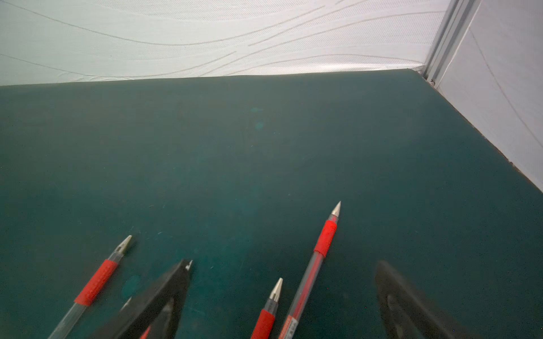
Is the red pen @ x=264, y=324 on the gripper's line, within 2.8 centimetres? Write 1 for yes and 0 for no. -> 0
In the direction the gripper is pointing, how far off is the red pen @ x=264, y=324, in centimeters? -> About 1.0 centimetres.
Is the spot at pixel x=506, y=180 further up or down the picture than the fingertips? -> Up.
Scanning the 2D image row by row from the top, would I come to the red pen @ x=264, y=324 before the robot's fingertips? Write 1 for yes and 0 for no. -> 0.
